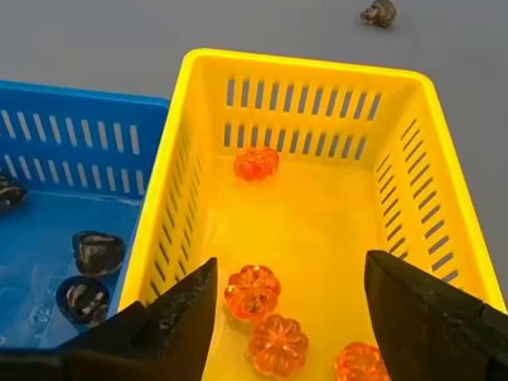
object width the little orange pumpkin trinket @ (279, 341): 22 millimeters
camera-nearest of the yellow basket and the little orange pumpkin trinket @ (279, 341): the little orange pumpkin trinket
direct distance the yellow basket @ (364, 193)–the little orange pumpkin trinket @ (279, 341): 92 millimeters
